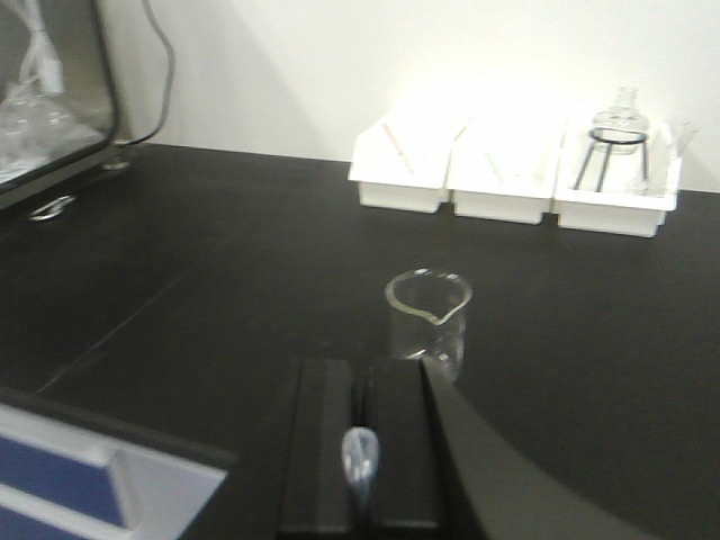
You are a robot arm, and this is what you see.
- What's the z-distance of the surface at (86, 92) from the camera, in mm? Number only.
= 1033
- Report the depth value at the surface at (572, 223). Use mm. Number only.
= 831
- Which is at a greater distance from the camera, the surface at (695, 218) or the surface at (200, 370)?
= surface at (695, 218)
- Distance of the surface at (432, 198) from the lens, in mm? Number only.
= 887
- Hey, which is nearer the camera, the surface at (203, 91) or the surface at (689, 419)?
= surface at (689, 419)
